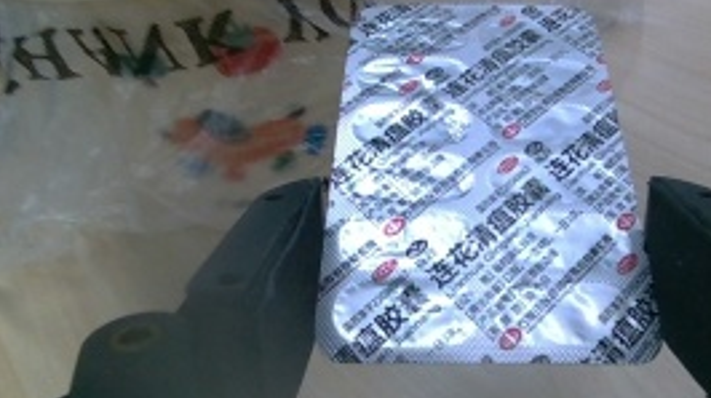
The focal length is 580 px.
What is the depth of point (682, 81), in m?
0.271
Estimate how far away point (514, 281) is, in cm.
8.5
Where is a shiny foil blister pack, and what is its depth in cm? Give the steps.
Location: (485, 265)
Endpoints: (330, 184), (632, 184)
Span in pixels = 632 − 330 = 302 px
Real span ≈ 4.8 cm
Depth = focal length × real span / span in pixels = 580 × 4.8 / 302 = 9.2 cm
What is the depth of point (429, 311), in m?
0.083
